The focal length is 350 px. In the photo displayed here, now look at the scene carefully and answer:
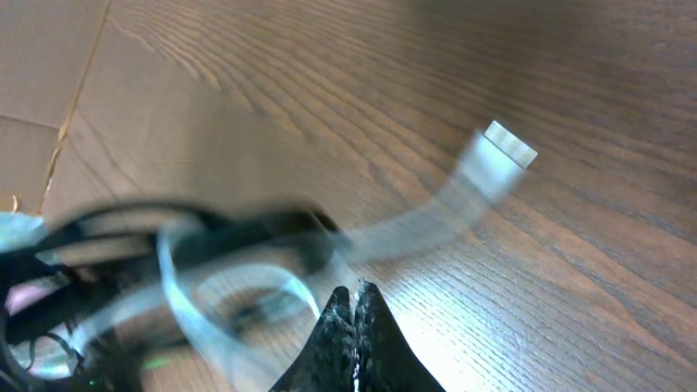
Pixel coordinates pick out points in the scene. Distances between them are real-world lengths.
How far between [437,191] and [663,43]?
5.53 inches

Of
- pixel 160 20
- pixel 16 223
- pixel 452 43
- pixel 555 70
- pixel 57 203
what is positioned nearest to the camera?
pixel 555 70

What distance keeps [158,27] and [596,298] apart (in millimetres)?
647

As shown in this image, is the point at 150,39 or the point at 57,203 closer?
the point at 150,39

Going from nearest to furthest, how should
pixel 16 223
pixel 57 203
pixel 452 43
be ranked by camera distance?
pixel 452 43 < pixel 57 203 < pixel 16 223

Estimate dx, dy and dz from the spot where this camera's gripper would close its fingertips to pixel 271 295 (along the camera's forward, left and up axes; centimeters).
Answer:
(21.6, 6.4, -5.4)

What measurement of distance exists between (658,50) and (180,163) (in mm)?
462

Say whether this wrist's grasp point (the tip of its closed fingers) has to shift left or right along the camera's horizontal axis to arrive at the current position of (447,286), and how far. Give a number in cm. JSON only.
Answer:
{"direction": "right", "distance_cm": 6.6}

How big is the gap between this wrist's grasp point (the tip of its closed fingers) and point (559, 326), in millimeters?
154

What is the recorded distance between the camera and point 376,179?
272 millimetres

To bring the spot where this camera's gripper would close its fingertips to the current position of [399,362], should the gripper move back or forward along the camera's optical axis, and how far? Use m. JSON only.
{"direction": "back", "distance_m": 0.033}

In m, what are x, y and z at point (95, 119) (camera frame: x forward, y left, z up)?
(0.665, 0.475, 0.143)

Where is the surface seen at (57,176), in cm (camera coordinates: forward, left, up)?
(75.7, 62.3, 3.8)

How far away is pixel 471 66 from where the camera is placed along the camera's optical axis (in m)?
0.240

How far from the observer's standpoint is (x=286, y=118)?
0.342 meters

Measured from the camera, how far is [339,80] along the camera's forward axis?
1.015ft

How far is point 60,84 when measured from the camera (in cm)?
72.1

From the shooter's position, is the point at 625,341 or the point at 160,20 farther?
the point at 160,20

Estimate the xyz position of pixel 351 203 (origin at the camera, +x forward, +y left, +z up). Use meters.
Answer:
(0.283, -0.005, -0.007)

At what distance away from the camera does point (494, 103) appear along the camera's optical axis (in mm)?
227

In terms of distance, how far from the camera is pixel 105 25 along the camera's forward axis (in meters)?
0.709

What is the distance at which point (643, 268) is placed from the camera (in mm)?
172

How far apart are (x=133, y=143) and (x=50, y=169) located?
0.402m

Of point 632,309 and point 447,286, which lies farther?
point 447,286

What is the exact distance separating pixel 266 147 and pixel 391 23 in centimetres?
16.4

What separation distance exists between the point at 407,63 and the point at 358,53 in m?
0.051

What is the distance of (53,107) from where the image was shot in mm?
732
